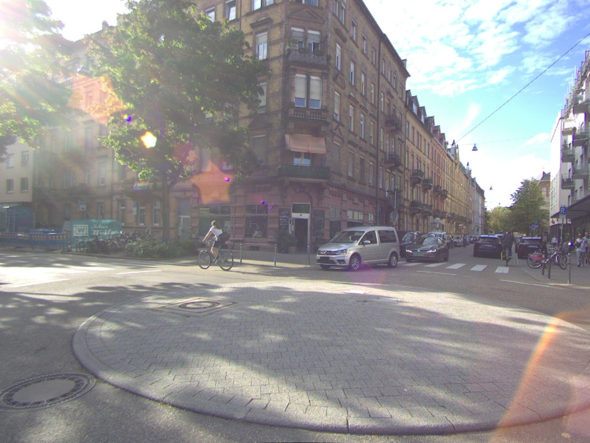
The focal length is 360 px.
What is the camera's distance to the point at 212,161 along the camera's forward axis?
1036 inches

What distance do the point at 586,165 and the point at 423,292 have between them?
29.1 m

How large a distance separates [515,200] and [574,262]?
203 feet

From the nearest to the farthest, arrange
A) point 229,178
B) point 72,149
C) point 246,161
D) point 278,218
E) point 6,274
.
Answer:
1. point 6,274
2. point 246,161
3. point 278,218
4. point 229,178
5. point 72,149

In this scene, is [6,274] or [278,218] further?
[278,218]

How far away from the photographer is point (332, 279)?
9950mm

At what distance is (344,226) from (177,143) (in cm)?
1329

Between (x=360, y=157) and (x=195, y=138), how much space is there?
53.8 feet

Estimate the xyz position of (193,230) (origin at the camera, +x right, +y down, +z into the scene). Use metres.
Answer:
(-7.50, 0.64, 27.12)

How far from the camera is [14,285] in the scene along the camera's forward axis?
8.99 m

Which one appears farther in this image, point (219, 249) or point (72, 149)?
point (72, 149)

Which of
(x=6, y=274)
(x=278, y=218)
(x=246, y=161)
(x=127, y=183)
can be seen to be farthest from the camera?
(x=127, y=183)

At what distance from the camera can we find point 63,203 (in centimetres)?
3733

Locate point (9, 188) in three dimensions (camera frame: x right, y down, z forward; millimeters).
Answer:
(-33924, -3785, 43811)

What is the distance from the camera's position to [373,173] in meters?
32.8

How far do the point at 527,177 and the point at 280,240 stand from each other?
229 feet

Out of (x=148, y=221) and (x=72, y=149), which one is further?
(x=72, y=149)

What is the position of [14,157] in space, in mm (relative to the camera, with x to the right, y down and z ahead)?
(-32653, -7160, 42963)

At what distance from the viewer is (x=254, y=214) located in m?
27.0

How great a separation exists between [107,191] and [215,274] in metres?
26.7

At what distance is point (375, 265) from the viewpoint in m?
15.5

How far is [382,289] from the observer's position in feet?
26.9

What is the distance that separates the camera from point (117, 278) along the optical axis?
33.0 feet
